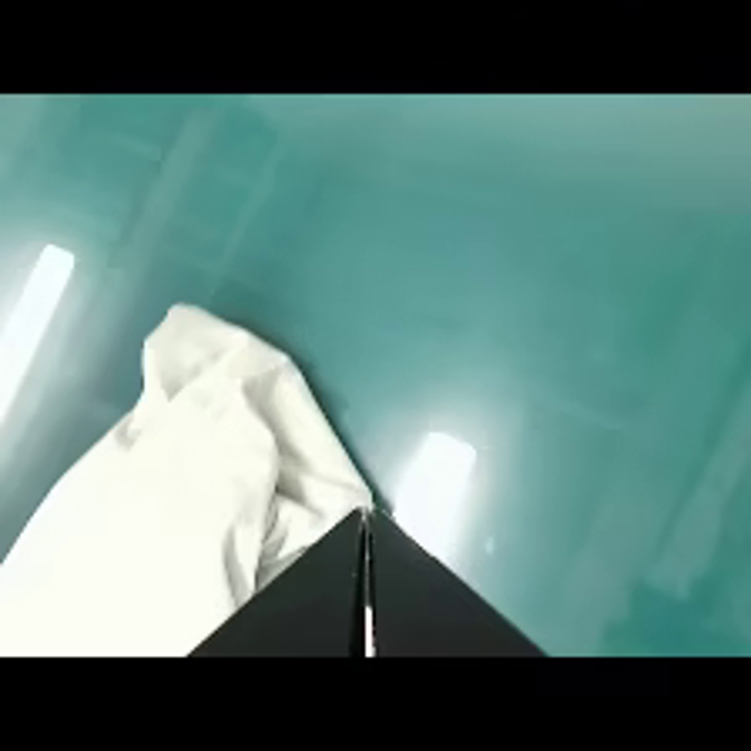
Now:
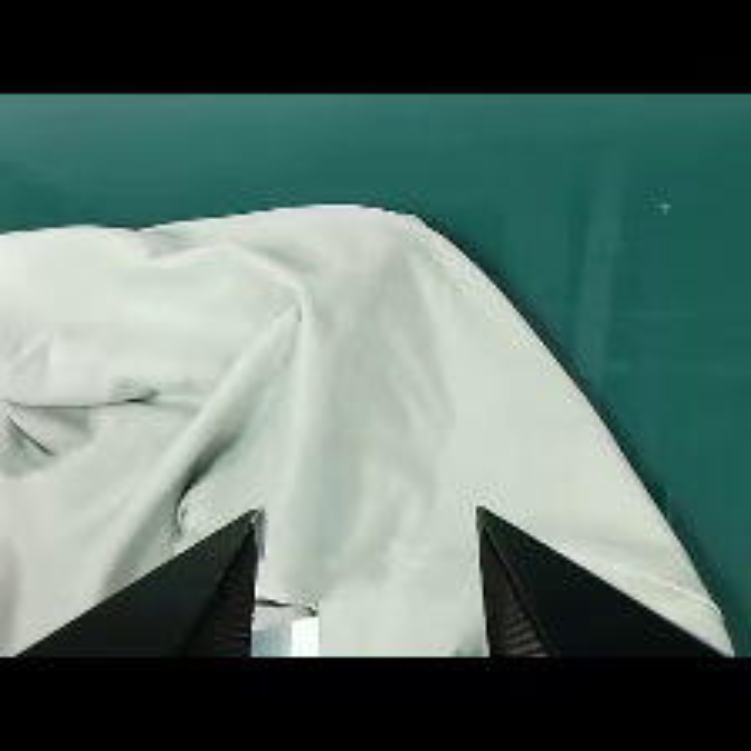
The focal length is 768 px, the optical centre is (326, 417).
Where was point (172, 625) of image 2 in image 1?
on the gripper
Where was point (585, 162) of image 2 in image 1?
out of view
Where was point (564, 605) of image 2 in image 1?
on the gripper
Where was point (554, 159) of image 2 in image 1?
out of view
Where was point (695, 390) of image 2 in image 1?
out of view
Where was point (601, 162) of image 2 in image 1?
out of view
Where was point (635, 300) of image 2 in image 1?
out of view
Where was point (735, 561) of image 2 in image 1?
out of view
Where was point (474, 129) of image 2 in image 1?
out of view
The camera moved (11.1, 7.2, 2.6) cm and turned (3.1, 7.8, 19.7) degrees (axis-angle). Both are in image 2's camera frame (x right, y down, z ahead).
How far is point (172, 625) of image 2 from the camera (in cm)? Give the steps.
Same point in image 1: it moves with the camera, so can't triangulate
Depth by eye ≈ 11.5 cm
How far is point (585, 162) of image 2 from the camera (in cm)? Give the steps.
Same point in image 1: out of view, so can't triangulate
Depth by eye ≈ 41.7 cm
